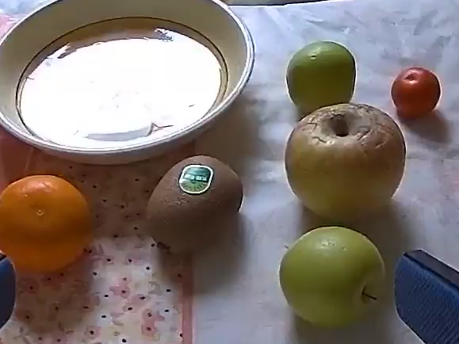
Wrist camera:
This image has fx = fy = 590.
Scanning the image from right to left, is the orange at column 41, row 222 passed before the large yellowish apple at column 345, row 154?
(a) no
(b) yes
(a)
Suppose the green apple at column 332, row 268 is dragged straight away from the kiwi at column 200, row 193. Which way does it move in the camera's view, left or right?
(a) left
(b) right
(b)
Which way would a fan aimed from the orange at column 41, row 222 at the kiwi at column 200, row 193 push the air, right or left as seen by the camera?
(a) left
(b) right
(b)
